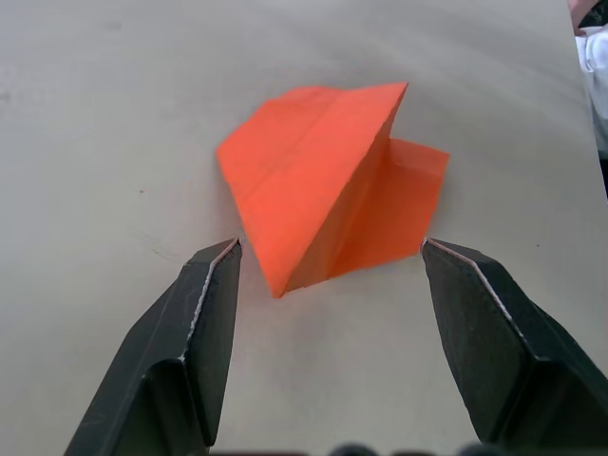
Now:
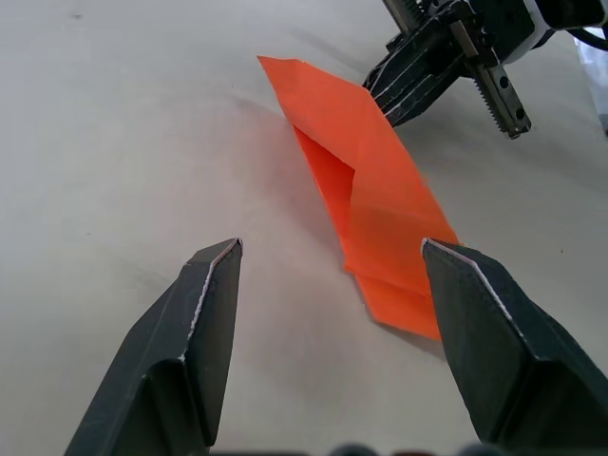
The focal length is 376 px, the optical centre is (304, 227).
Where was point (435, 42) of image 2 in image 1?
moved
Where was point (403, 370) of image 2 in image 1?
[381, 346]
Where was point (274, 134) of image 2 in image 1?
hidden
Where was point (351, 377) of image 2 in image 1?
[333, 350]
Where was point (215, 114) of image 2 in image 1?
[226, 113]
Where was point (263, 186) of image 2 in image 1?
hidden
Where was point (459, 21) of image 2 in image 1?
moved
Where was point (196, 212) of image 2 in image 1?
[203, 201]
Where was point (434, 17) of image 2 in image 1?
moved
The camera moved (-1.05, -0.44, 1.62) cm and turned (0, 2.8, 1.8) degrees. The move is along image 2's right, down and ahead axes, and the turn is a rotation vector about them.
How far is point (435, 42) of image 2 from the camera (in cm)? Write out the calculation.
In image 1: it moved, so can't triangulate
Depth ≈ 17.5 cm
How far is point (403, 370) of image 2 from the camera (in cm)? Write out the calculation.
In image 1: (381, 346)
Lens distortion: small
With the camera's turn undone = (381, 346) rotated by (0, -2.8, -1.8) degrees = (366, 343)
Parallax in x = 366 - 403 = -37 px
Pixels from centre = 366 - 304 = 62 px
Depth = (focal length * move right - pixels from centre * move ahead) / parallax = (376 * (-1.05) - 62 * 1.62) / (-37) = (-394.8 - 100.44) / (-37) = -495.24 / (-37) = 13.4 cm
